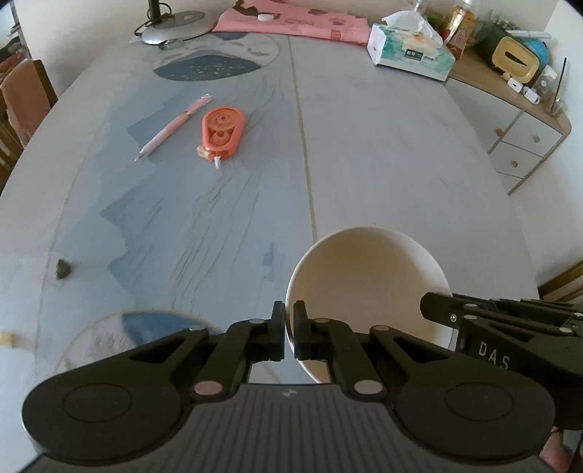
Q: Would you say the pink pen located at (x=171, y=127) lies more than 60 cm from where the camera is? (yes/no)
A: no
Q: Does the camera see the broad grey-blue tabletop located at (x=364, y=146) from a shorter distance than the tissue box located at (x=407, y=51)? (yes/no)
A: yes
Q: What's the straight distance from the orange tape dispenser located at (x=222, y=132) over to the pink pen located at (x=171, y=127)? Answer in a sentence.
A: As the crow flies, the orange tape dispenser located at (x=222, y=132) to the pink pen located at (x=171, y=127) is 7.2 cm.
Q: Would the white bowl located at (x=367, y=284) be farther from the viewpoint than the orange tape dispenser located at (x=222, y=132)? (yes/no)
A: no
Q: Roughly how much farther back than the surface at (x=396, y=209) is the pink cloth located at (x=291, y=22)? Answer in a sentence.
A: Measured from the camera, the pink cloth located at (x=291, y=22) sits behind the surface at (x=396, y=209) by 18.8 cm.
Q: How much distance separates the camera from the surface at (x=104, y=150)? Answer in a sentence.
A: From the look of it, the surface at (x=104, y=150) is 28.0 cm from the camera.
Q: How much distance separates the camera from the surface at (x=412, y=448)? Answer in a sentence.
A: The photo places the surface at (x=412, y=448) at a depth of 3.7 cm.
